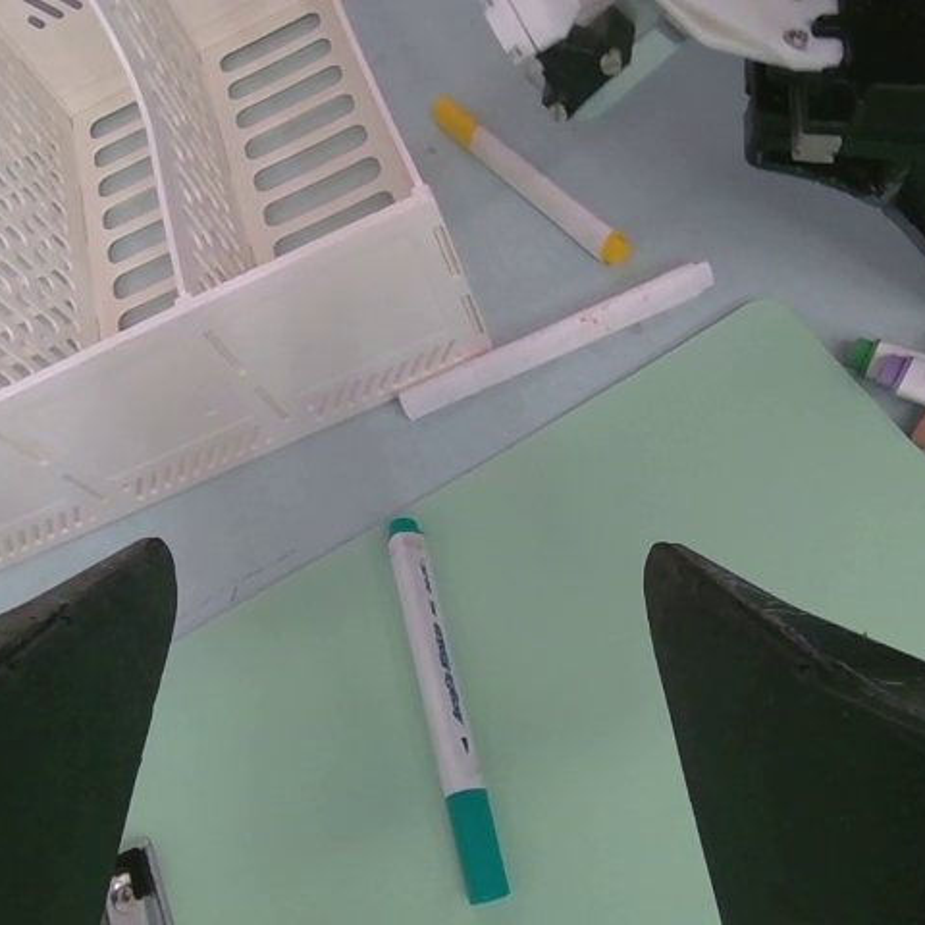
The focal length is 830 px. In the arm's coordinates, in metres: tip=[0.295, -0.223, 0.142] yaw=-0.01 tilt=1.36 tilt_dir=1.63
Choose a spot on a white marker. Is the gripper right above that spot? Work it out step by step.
White marker: at (656, 297)
Going straight down, the gripper lands at: (525, 701)
Offset right in the image ≈ 0.059 m
Offset up in the image ≈ 0.139 m
Image right, in the arm's axes = (cos(yaw), sin(yaw)) = (cos(-0.01), sin(-0.01)) = (1.000, -0.010)
Image up, in the arm's axes = (-sin(yaw), cos(yaw)) = (0.010, 1.000)
Move = offset right × image right + offset up × image up = 0.059 × (1.000, -0.010) + 0.139 × (0.010, 1.000) = (0.060, 0.138) m
New position = tip + move = (0.295, -0.223) + (0.060, 0.138) = (0.355, -0.085) m
Distance to move = √(0.060² + 0.138²) = 0.150 m
Lined up (within 0.02 m)? 0.150 ≥ 0.02, so no
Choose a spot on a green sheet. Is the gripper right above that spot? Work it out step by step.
Green sheet: at (735, 457)
Going straight down, the gripper lands at: (525, 701)
Offset right in the image ≈ 0.075 m
Offset up in the image ≈ 0.075 m
Image right, in the arm's axes = (cos(yaw), sin(yaw)) = (cos(-0.01), sin(-0.01)) = (1.000, -0.010)
Image up, in the arm's axes = (-sin(yaw), cos(yaw)) = (0.010, 1.000)
Move = offset right × image right + offset up × image up = 0.075 × (1.000, -0.010) + 0.075 × (0.010, 1.000) = (0.076, 0.074) m
New position = tip + move = (0.295, -0.223) + (0.076, 0.074) = (0.371, -0.149) m
Distance to move = √(0.076² + 0.074²) = 0.106 m
Lined up (within 0.02 m)? 0.106 ≥ 0.02, so no
